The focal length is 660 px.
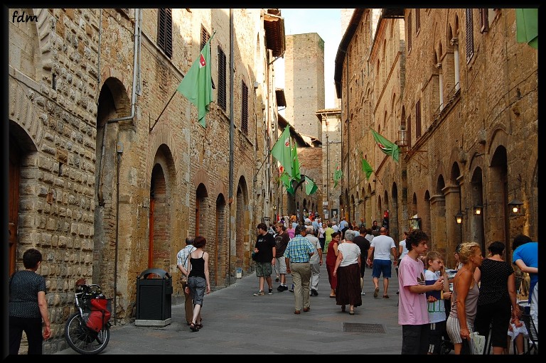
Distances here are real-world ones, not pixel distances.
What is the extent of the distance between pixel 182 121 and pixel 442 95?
8126 millimetres

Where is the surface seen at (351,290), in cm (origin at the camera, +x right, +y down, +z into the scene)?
(144, 200, 1208)

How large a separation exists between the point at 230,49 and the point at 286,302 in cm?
870

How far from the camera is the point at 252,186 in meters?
24.2

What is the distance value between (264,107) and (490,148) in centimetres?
1559

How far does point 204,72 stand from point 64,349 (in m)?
5.80

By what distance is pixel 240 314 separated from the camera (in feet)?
38.8

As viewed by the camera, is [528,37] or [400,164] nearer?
[528,37]

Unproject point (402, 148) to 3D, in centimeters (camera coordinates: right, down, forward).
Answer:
(501, -130, 2555)

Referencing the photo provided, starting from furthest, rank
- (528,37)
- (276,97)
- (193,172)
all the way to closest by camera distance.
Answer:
(276,97) > (193,172) > (528,37)

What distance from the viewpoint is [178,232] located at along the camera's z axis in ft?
44.9

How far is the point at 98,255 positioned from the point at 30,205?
316cm

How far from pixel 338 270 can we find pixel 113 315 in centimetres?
422

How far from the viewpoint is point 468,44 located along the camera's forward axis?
1516 cm

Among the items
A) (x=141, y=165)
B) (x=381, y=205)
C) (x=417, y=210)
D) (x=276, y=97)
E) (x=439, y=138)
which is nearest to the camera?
(x=141, y=165)

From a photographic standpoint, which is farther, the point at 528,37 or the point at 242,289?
the point at 242,289

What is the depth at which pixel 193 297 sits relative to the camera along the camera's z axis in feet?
34.1

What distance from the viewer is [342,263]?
12.2 metres

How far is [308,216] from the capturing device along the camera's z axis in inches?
1571

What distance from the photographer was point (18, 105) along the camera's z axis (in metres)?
6.99

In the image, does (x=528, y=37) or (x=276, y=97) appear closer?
(x=528, y=37)

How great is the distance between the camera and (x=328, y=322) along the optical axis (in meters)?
11.0

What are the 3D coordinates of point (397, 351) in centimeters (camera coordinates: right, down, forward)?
(155, 214, 824)
